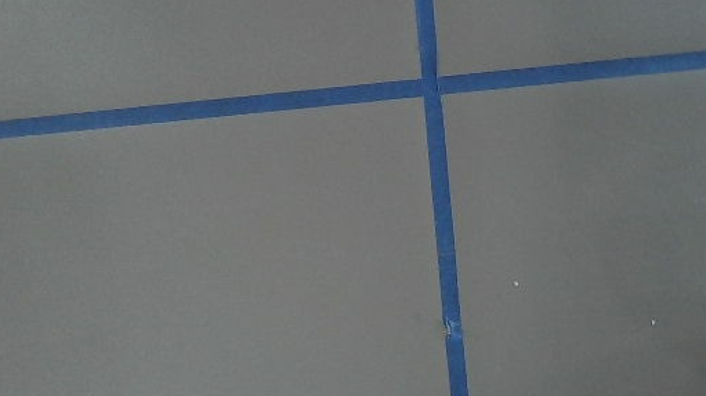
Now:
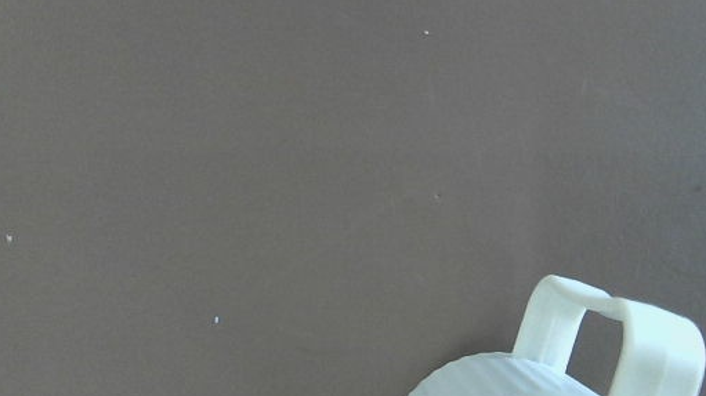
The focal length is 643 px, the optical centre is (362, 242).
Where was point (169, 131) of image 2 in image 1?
[610, 205]
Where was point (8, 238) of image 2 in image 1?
[516, 283]
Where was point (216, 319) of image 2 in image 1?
[653, 321]
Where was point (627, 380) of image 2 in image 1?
out of view
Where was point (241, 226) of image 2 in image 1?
[662, 262]
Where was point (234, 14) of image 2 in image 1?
[645, 122]
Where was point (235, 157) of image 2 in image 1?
[654, 217]
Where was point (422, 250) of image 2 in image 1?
out of view
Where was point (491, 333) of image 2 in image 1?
out of view
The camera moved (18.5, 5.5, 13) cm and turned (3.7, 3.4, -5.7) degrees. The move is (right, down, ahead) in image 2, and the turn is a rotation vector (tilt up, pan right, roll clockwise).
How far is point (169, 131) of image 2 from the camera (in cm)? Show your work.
In image 1: (610, 205)
Lens distortion: small
With the camera's turn undone = (610, 205) rotated by (-3.7, -3.4, 5.7) degrees = (567, 269)
Disparity in x = 567 - 169 = 398 px
Pixels from centre = 567 - 362 = 205 px
Depth = (focal length * move right - pixels from centre * move ahead) / disparity = (643 * 18.5 - 205 * 13) / 398 = (11895.5 - 2665) / 398 = 9230.5 / 398 = 23.2 cm
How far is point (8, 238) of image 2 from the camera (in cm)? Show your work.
In image 1: (516, 283)
Lens distortion: small
With the camera's turn undone = (516, 283) rotated by (-3.7, -3.4, 5.7) degrees = (470, 337)
Disparity in x = 470 - 8 = 462 px
Pixels from centre = 470 - 362 = 108 px
Depth = (focal length * move right - pixels from centre * move ahead) / disparity = (643 * 18.5 - 108 * 13) / 462 = (11895.5 - 1404) / 462 = 10491.5 / 462 = 22.7 cm
